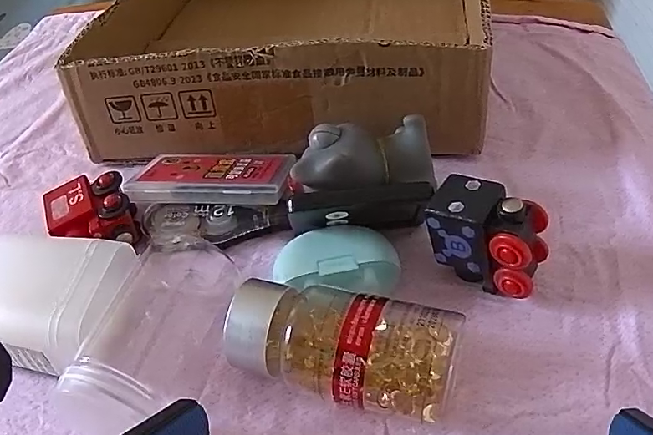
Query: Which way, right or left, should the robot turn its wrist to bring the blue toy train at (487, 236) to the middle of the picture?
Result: Right
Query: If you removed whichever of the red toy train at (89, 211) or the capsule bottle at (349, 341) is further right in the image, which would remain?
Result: The red toy train
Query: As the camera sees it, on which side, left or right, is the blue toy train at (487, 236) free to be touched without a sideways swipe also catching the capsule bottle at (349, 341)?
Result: Right
